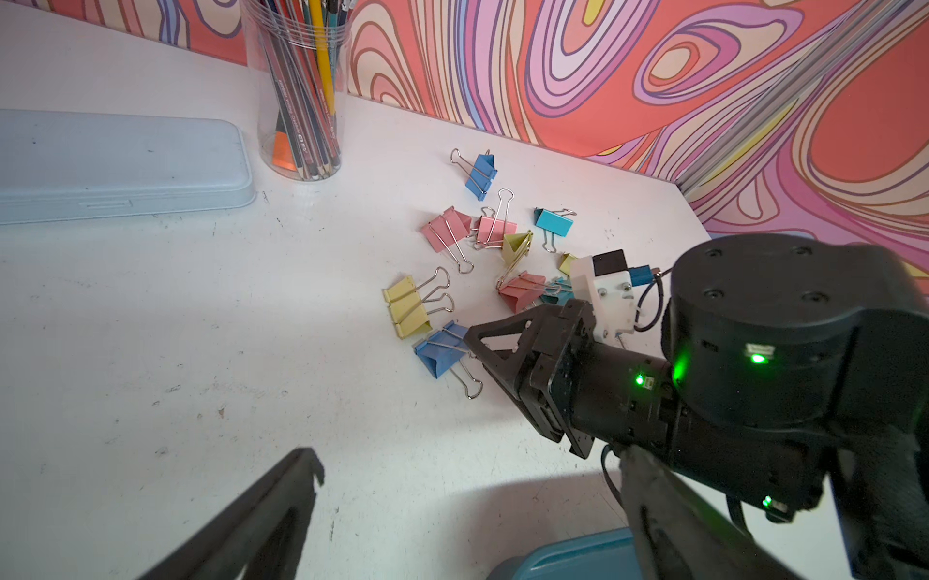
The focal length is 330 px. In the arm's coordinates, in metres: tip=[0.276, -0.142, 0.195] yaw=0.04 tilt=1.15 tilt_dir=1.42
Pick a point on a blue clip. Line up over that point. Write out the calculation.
Blue clip: pixel (440, 355)
Where the gripper would land: (369, 513)
Offset right in the picture ≈ 0.043 m
Offset up in the picture ≈ 0.112 m
Picture right, in the arm's axes = (cos(yaw), sin(yaw)) = (cos(0.04), sin(0.04)) = (0.999, 0.040)
Picture up, in the arm's axes = (-sin(yaw), cos(yaw)) = (-0.040, 0.999)
Move = offset right · picture right + offset up · picture up = 0.043 · (0.999, 0.040) + 0.112 · (-0.040, 0.999) = (0.038, 0.114) m
New position = tip + move = (0.276, -0.142) + (0.038, 0.114) = (0.314, -0.028) m
Length of the move = √(0.038² + 0.114²) = 0.120 m
Lined up already (within 0.02 m)? 0.120 ≥ 0.02, so no
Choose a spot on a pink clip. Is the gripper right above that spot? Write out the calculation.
Pink clip: pixel (453, 220)
Where the gripper would land: (369, 513)
Offset right in the picture ≈ 0.040 m
Offset up in the picture ≈ 0.245 m
Picture right, in the arm's axes = (cos(yaw), sin(yaw)) = (cos(0.04), sin(0.04)) = (0.999, 0.040)
Picture up, in the arm's axes = (-sin(yaw), cos(yaw)) = (-0.040, 0.999)
Move = offset right · picture right + offset up · picture up = 0.040 · (0.999, 0.040) + 0.245 · (-0.040, 0.999) = (0.030, 0.246) m
New position = tip + move = (0.276, -0.142) + (0.030, 0.246) = (0.306, 0.104) m
Length of the move = √(0.030² + 0.246²) = 0.248 m
Lined up (within 0.02 m)? 0.248 ≥ 0.02, so no
